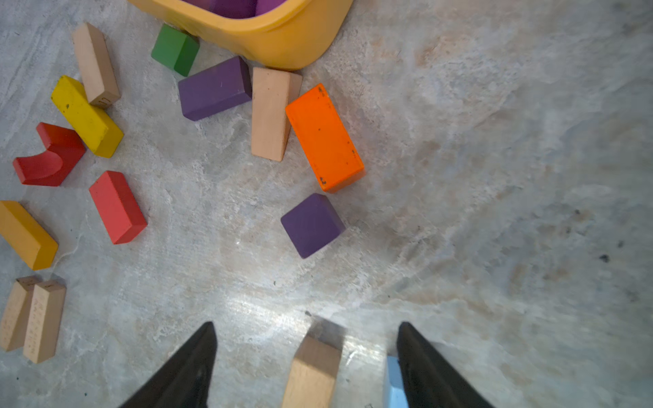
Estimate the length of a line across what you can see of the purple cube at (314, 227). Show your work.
Real size ~ 3.1 cm
Opposite edges: (299, 204), (325, 245)
Size in pixels = sqrt((325 - 299)**2 + (245 - 204)**2) = 49 px
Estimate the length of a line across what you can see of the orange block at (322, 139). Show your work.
Real size ~ 3.0 cm
Opposite edges: (303, 150), (345, 128)
Size in pixels = sqrt((345 - 303)**2 + (150 - 128)**2) = 47 px
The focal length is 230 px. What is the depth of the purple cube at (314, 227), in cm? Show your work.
Distance from the camera = focal length * real size / size in pixels = 230 * 3.1 / 49 = 14.6 cm
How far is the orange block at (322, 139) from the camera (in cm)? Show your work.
Distance from the camera = focal length * real size / size in pixels = 230 * 3.0 / 47 = 14.7 cm
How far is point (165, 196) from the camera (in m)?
0.22
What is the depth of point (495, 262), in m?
0.15
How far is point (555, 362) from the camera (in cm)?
14.1
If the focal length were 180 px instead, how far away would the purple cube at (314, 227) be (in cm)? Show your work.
Distance from the camera = focal length * real size / size in pixels = 180 * 3.1 / 49 = 11.4 cm
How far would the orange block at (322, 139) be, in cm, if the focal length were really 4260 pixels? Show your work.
Distance from the camera = focal length * real size / size in pixels = 4260 * 3.0 / 47 = 271.9 cm
